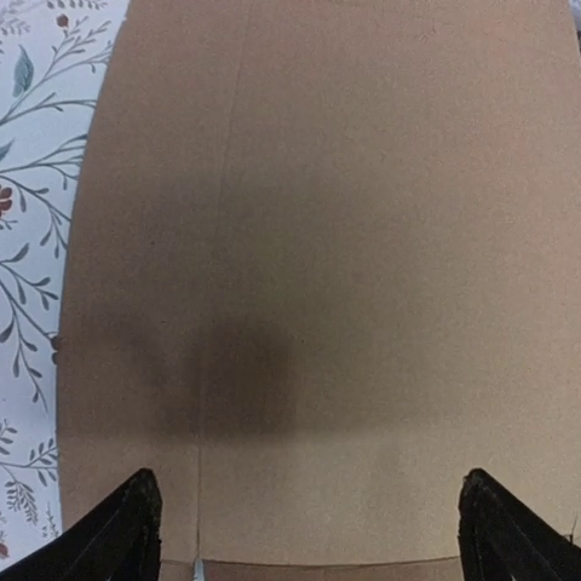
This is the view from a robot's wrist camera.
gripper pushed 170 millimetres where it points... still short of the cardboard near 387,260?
nope
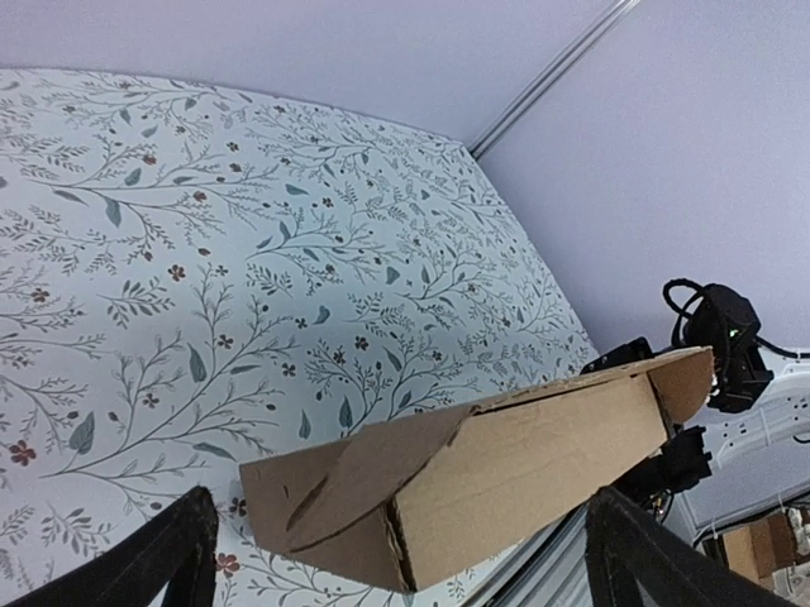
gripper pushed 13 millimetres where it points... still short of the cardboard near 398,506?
yep
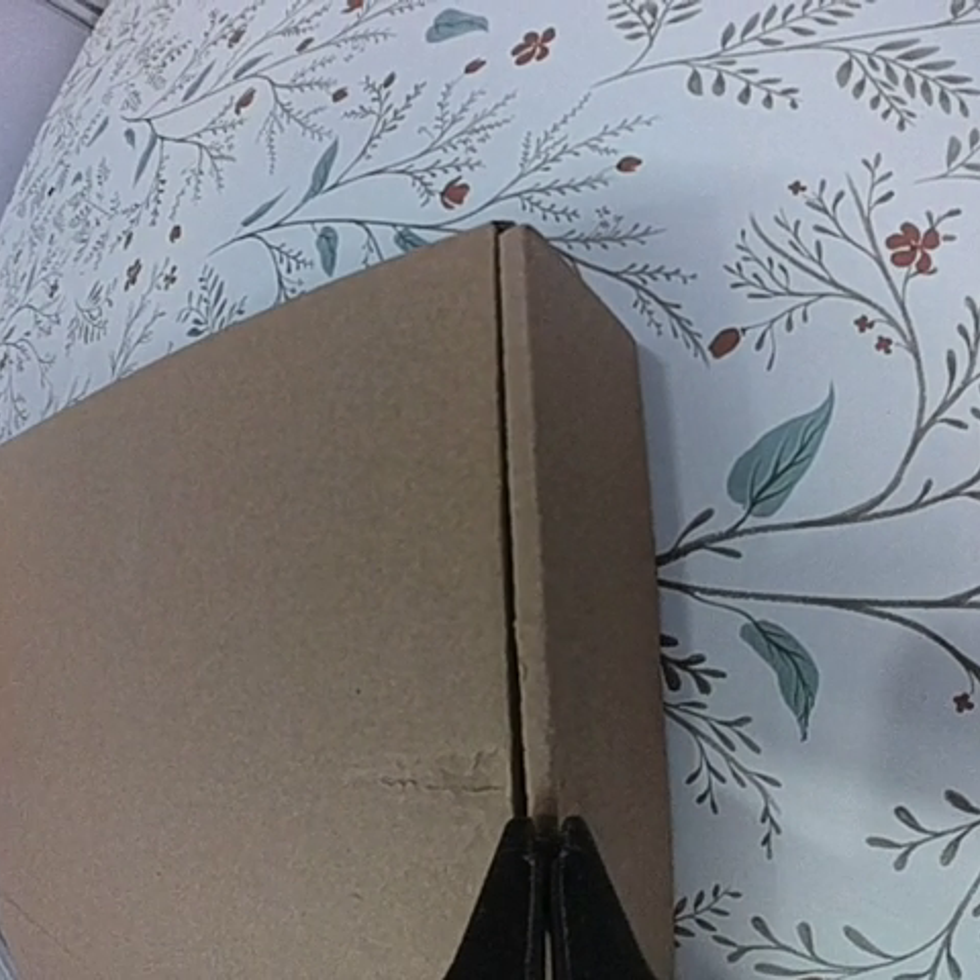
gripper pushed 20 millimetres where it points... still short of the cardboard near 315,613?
yep
